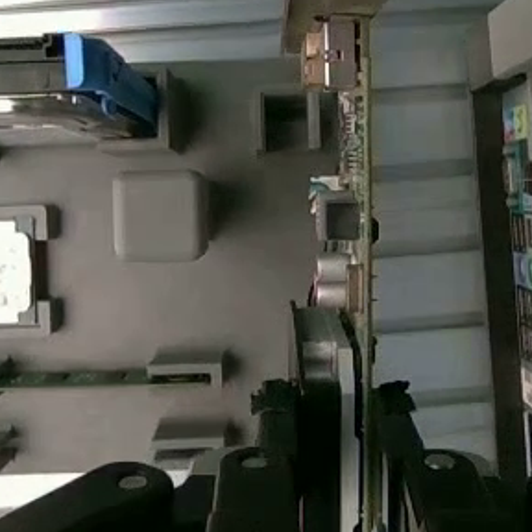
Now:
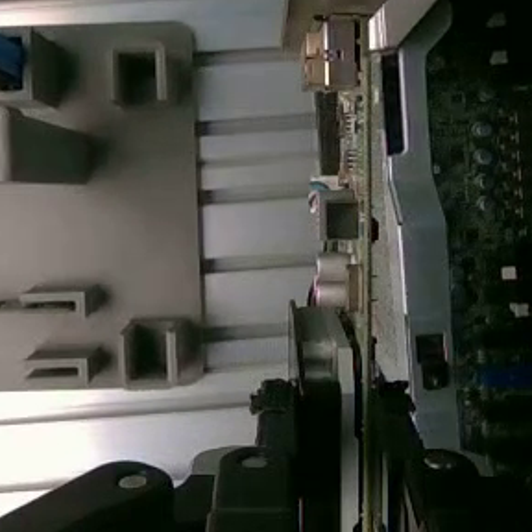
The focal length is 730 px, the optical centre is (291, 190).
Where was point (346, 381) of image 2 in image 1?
on the gripper
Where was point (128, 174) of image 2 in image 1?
[261, 228]
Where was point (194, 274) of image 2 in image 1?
hidden
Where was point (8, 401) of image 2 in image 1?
hidden
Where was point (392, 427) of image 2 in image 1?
on the gripper
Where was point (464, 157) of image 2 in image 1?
out of view
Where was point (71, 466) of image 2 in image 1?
out of view
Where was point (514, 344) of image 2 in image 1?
out of view
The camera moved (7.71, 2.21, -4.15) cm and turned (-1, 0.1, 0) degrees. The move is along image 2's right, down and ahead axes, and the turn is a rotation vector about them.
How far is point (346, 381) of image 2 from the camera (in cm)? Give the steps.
Match in image 1: it moves with the camera, so can't triangulate
Depth ≈ 14.3 cm
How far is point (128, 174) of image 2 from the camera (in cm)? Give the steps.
Match in image 1: (261, 228)
Lens distortion: small
With the camera's turn undone = (261, 228) rotated by (1, -0.1, 0) degrees = (260, 215)
Shift in x = 260 - 128 = 132 px
Pixels from centre = 260 - 291 = -31 px
Depth = (focal length × move right - pixels from centre × move ahead) / shift = (730 × 7.71 - (-31) × (-4.15)) / 132 = (5628.3 - 128.65) / 132 = 5499.65 / 132 = 41.7 cm
